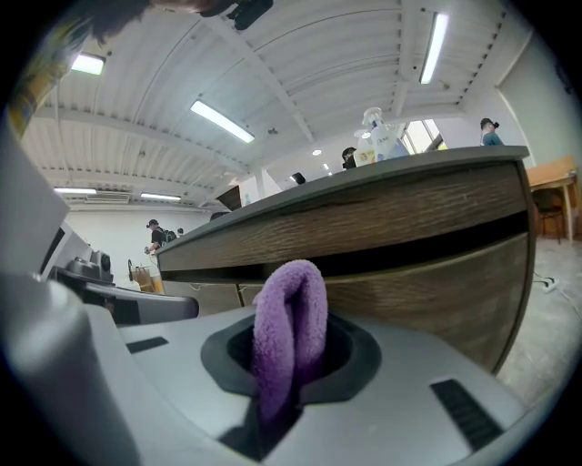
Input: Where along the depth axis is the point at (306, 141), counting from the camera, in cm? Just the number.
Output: 267.9
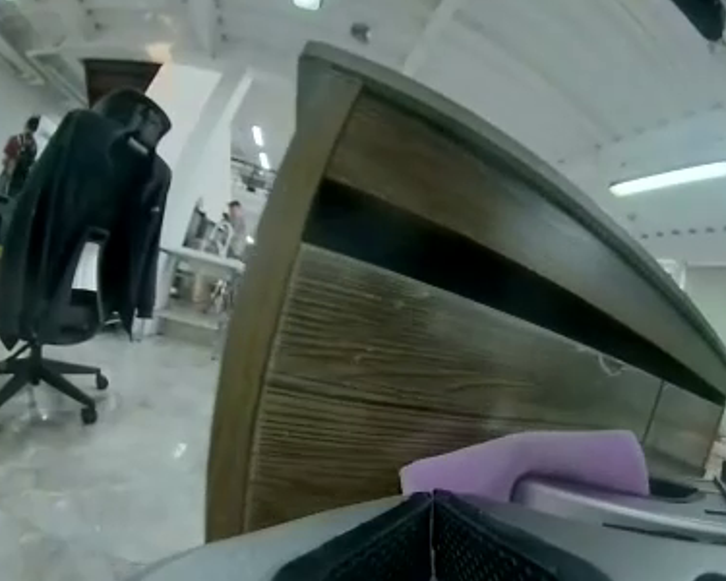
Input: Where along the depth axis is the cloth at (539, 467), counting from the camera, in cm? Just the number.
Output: 9.7
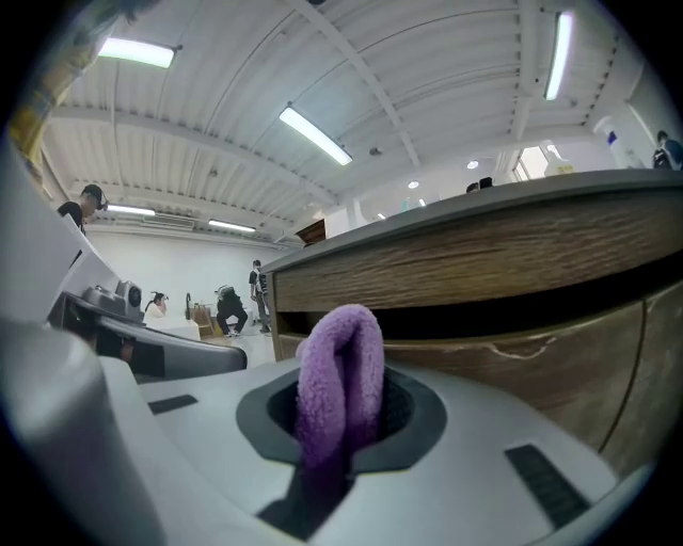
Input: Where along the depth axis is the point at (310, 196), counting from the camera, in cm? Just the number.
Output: 331.8
